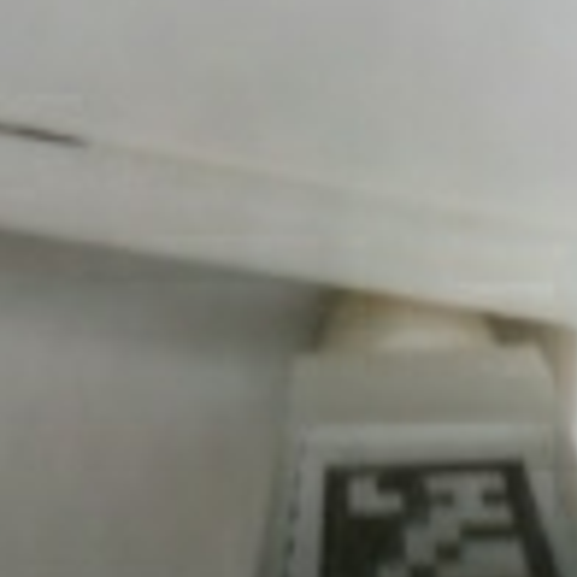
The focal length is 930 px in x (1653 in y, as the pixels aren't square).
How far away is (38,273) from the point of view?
13.3 cm

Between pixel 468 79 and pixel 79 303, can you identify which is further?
pixel 79 303

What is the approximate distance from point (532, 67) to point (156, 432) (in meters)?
0.057

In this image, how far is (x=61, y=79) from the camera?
11.7 cm

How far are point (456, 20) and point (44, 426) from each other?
2.50 inches

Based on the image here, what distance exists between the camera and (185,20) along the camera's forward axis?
0.114 m

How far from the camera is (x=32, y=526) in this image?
5.18 inches

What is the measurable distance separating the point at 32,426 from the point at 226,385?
0.027 m

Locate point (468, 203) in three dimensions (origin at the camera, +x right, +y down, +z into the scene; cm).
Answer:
(2.2, -0.6, 11.2)

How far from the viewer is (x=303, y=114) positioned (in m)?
0.114

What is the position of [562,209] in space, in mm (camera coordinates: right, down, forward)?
(33, -5, 110)

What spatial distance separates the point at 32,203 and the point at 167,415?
0.024m

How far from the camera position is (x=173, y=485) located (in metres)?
0.128

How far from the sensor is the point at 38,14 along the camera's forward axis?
0.117 m

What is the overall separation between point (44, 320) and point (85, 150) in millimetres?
20

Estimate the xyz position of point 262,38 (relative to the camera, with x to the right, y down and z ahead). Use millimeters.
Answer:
(-3, -17, 113)

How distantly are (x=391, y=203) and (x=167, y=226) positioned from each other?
28mm

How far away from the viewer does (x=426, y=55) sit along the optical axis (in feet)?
0.362

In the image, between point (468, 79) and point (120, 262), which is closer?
point (468, 79)

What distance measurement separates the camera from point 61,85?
0.385 ft
